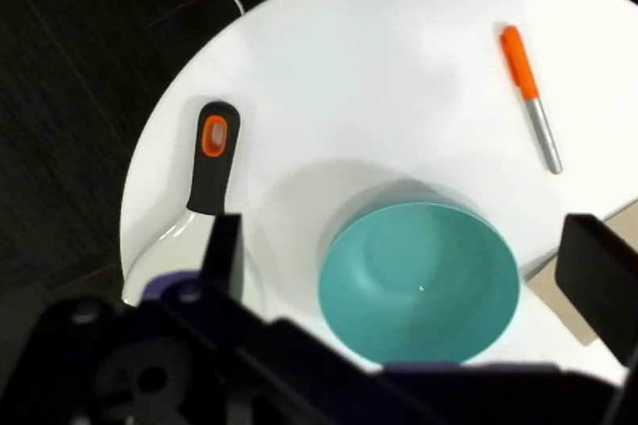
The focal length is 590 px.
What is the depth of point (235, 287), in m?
0.136
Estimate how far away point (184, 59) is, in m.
1.246
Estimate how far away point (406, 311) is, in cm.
59.9
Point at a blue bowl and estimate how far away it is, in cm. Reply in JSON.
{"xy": [421, 269], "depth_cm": 58.7}
